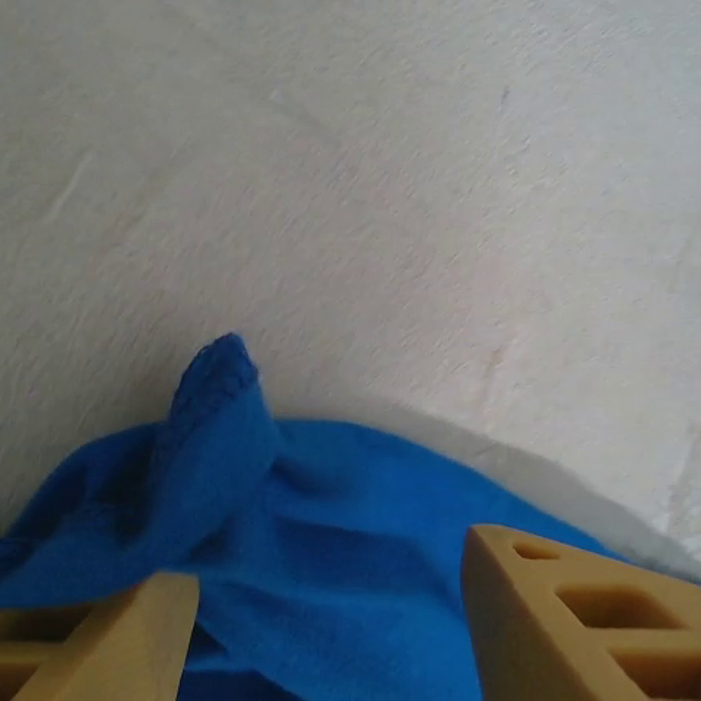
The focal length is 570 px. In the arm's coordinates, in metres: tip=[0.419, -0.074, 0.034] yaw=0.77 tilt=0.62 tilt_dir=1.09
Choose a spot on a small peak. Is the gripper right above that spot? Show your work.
Small peak: at (219, 383)
Where the gripper would land: (293, 531)
Gap right in the picture ≈ -0.014 m
Gap up in the picture ≈ 0.030 m
Picture right, in the arm's axes = (cos(yaw), sin(yaw)) = (cos(0.77), sin(0.77)) = (0.718, 0.696)
Picture up, in the arm's axes = (-sin(yaw), cos(yaw)) = (-0.696, 0.718)
Move = gap right × picture right + gap up × picture up = -0.014 × (0.718, 0.696) + 0.030 × (-0.696, 0.718) = (-0.031, 0.012) m
Goal = tip + move = (0.419, -0.074) + (-0.031, 0.012) = (0.388, -0.062) m
Length of the move = √((-0.031)² + 0.012²) = 0.033 m
Lined up (within 0.02 m)? 0.033 ≥ 0.02, so no
